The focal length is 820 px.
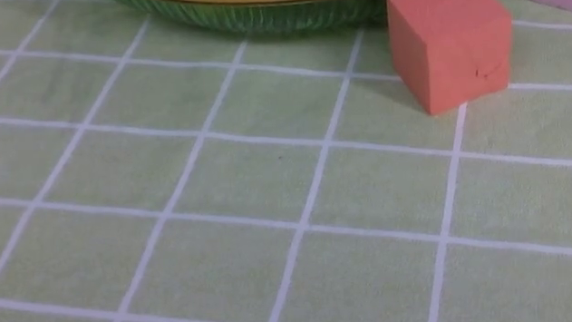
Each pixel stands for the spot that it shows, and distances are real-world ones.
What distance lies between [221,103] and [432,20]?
3.60 inches

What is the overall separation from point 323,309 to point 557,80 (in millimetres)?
132

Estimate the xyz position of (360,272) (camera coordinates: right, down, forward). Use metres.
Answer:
(0.024, 0.036, 0.264)

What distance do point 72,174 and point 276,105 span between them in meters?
0.078

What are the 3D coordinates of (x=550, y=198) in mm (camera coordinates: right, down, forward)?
(89, 13, 271)

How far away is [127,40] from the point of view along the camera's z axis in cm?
36.8

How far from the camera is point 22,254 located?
0.293 m

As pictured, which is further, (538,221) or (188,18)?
(188,18)

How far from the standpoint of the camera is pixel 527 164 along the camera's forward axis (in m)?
0.283

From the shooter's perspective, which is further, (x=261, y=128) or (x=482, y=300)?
(x=261, y=128)

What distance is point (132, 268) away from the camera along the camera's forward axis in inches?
11.05

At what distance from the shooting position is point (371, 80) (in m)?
0.326

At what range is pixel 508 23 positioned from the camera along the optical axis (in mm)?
288

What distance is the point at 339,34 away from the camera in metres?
0.350

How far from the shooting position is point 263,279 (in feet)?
0.880

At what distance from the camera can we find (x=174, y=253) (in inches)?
11.10

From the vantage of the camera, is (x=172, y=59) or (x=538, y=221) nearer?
(x=538, y=221)

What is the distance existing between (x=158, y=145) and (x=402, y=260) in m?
0.108

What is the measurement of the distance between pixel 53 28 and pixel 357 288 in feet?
0.657

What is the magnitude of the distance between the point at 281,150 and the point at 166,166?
4.2cm

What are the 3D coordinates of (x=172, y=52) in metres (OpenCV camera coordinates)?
(-0.048, -0.046, 0.357)
